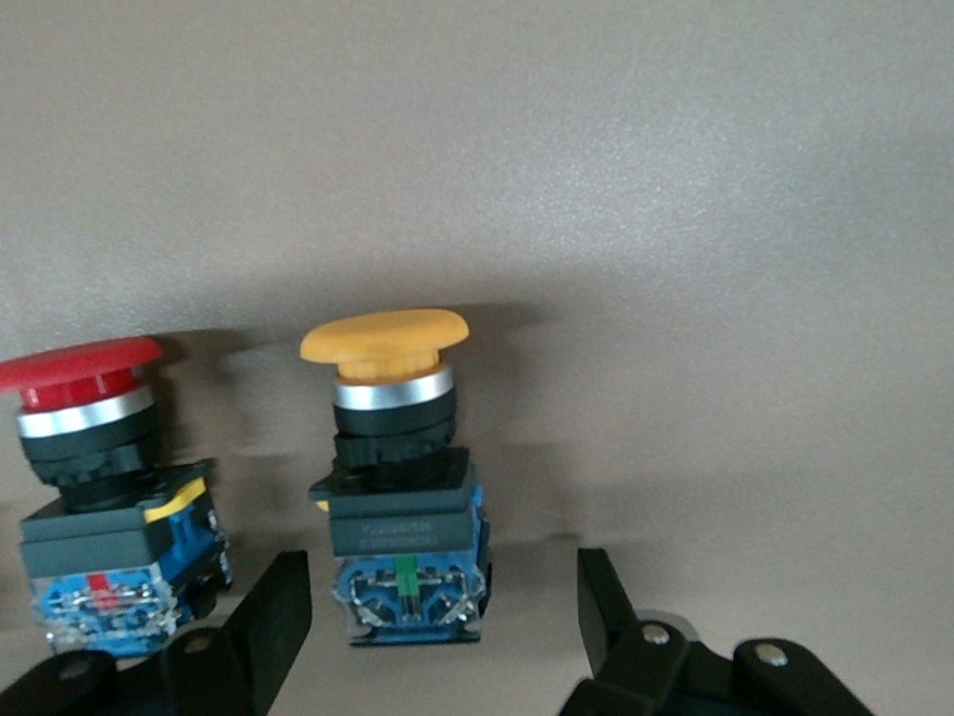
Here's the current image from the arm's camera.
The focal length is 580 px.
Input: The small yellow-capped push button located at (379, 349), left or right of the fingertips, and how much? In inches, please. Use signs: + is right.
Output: -0.5
